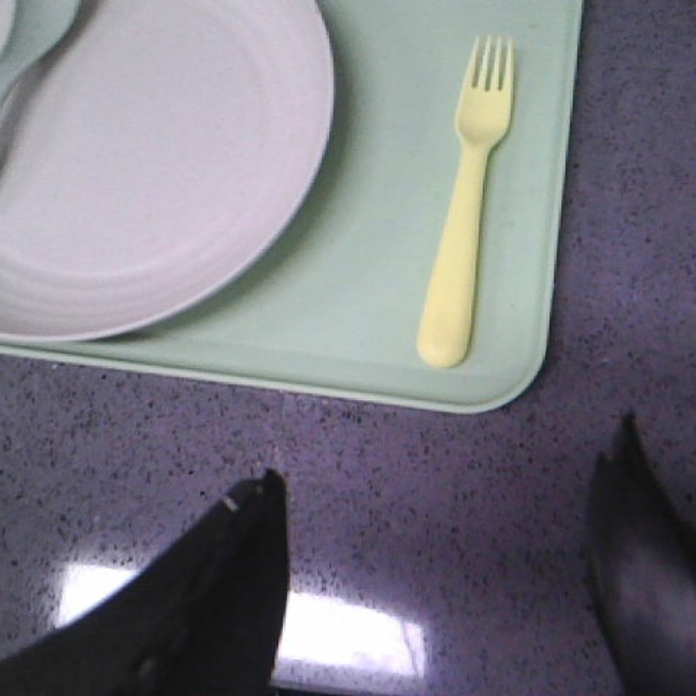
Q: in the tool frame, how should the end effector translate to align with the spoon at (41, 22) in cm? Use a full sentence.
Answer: Before approaching the spoon at (41, 22), the arm must first move 18.4 centimetres left and 8.8 centimetres up.
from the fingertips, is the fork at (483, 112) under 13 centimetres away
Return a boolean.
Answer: False
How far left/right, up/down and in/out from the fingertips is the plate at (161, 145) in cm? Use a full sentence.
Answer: To bring the fingertips to the plate at (161, 145), the gripper must move 12.5 centimetres left, 3.4 centimetres up and 25.0 centimetres forward.
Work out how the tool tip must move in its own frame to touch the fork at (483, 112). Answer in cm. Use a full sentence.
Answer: In the gripper frame, the offset from the fingertips to the fork at (483, 112) is 2.7 centimetres right, 4.9 centimetres up and 25.1 centimetres forward.
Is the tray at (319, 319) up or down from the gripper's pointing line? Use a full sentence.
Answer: In the gripper's frame, the vertical direction toward the tray at (319, 319) is down.
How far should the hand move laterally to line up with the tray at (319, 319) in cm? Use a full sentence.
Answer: Relative to the jaws, the side-to-side position of the tray at (319, 319) is 4.8 centimetres left.
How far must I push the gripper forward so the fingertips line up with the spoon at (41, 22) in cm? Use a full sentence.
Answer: Measured along the approach axis, the fingertips are short of the spoon at (41, 22) by 27.5 centimetres.
